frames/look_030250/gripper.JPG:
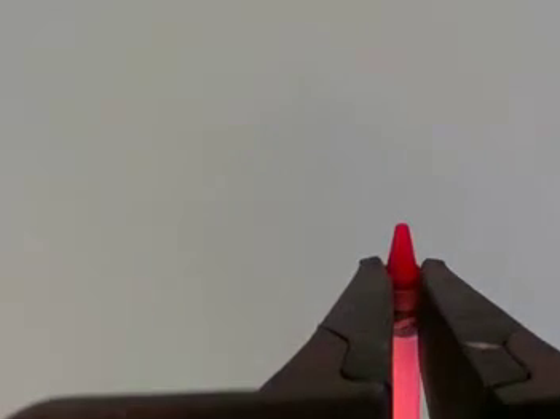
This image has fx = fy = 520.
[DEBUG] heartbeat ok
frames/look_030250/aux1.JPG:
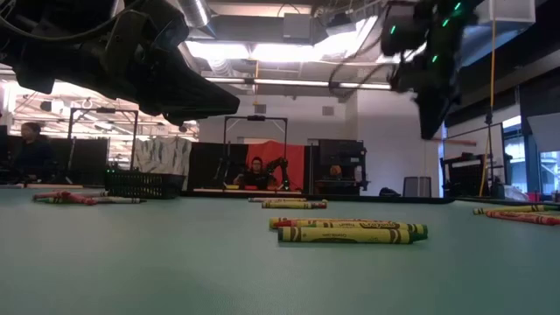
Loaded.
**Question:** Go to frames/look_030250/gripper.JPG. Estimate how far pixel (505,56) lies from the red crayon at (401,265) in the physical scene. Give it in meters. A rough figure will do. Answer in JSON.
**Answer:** {"value_m": 0.15}

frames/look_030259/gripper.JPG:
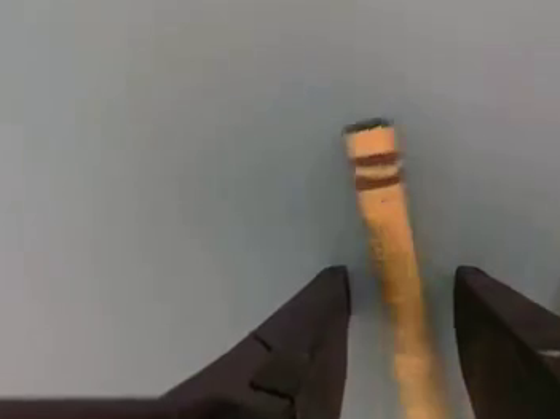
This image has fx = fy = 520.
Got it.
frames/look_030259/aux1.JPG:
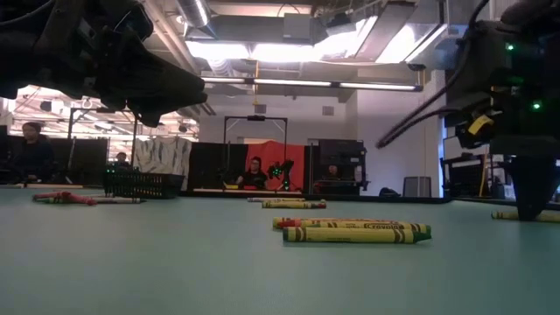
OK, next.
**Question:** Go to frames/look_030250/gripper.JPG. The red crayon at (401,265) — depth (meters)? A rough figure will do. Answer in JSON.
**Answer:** {"value_m": 0.10}

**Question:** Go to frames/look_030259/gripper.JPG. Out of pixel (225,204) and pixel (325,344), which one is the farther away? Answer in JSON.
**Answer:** {"value": "pixel (225,204)"}

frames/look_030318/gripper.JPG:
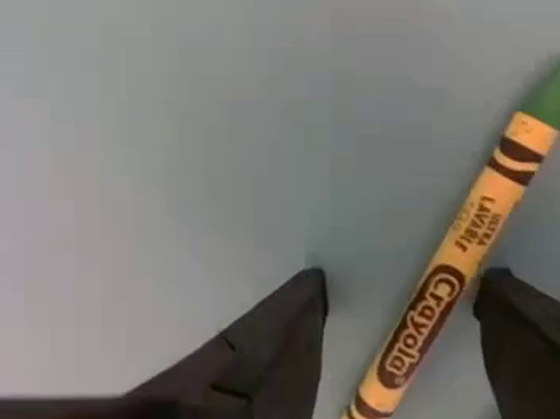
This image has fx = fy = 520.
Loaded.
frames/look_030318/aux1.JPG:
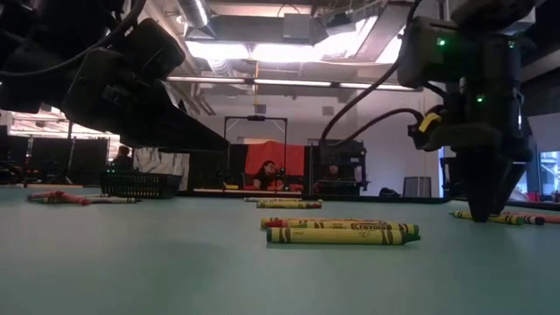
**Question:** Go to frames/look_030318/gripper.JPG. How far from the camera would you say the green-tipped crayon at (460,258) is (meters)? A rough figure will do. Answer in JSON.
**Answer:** {"value_m": 0.09}

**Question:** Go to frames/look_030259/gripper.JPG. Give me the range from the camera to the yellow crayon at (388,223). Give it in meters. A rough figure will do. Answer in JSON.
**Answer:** {"value_m": 0.10}

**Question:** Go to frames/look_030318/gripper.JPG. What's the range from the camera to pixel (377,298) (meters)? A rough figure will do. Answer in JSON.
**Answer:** {"value_m": 0.10}

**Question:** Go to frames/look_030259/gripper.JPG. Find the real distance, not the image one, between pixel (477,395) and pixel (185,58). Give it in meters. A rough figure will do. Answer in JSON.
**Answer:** {"value_m": 0.08}

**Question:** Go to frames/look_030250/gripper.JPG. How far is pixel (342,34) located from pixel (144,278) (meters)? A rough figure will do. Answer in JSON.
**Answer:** {"value_m": 0.14}

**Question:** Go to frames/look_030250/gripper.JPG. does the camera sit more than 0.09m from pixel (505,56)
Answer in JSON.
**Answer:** {"value": true}

